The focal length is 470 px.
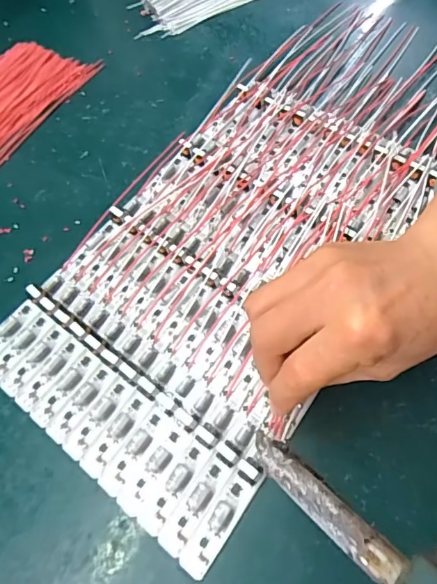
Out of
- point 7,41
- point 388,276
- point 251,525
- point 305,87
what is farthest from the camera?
point 7,41

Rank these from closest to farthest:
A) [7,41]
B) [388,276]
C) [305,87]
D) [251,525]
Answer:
[388,276], [251,525], [305,87], [7,41]

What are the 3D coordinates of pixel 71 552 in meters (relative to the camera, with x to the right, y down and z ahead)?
(-0.070, 0.126, 0.282)

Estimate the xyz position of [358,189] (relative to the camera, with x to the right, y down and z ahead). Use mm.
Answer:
(105, -78, 324)

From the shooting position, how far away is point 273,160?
345mm

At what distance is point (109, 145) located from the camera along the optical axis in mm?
394

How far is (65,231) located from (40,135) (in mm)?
106

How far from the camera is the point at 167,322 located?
0.317 m

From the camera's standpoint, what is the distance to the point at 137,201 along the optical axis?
0.359m

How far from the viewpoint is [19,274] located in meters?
0.354

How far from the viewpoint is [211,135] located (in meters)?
0.378

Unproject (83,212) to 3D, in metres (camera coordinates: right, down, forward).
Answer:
(-0.098, -0.066, 0.366)

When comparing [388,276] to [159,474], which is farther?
[159,474]

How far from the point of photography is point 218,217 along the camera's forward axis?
340 millimetres

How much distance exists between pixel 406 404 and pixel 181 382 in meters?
0.131

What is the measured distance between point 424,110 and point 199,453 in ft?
0.987

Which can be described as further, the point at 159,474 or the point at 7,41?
the point at 7,41

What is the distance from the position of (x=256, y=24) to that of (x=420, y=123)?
0.207 metres

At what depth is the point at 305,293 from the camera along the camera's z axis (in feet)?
0.733

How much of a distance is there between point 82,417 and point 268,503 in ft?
0.385

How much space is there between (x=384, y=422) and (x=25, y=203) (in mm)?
302

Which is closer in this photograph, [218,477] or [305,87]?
[218,477]

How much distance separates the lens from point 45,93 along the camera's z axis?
421 mm
